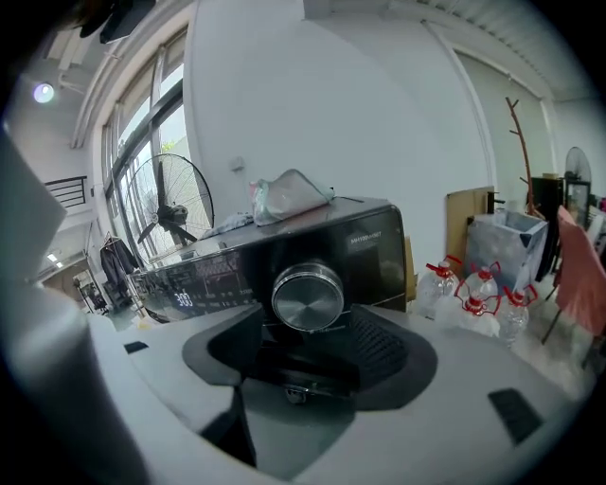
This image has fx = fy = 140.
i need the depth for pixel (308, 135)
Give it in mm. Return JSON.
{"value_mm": 821}
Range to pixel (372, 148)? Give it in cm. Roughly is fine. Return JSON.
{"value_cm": 80}
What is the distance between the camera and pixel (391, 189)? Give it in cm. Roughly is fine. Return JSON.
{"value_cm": 88}
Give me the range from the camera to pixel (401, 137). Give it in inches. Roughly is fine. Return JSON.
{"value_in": 29}
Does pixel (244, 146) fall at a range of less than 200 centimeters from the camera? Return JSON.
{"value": true}
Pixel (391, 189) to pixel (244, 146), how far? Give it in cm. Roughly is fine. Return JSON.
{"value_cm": 108}
